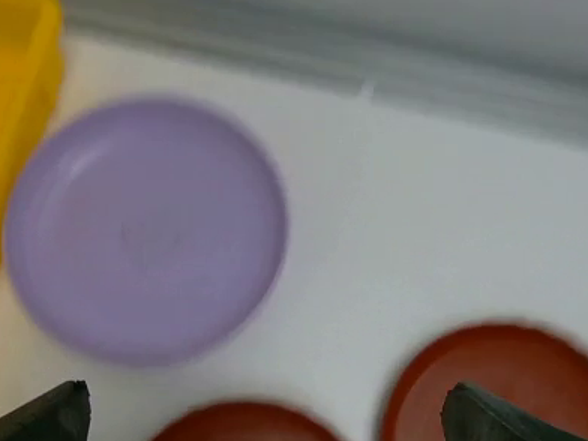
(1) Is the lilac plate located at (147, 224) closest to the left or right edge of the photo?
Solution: Left
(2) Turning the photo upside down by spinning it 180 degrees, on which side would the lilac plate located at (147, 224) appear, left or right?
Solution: Right
